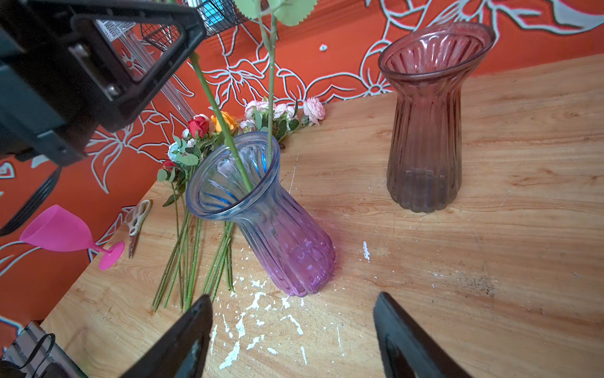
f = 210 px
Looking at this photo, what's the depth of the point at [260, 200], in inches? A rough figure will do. 7 inches
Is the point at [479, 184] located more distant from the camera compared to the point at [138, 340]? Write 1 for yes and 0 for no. 0
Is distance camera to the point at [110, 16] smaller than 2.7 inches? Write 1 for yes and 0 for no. 0
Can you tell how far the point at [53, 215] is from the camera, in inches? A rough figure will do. 18 inches
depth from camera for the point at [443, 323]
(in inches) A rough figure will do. 10 inches
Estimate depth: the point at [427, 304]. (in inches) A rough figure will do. 10 inches
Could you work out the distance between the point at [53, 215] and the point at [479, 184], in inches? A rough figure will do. 32 inches
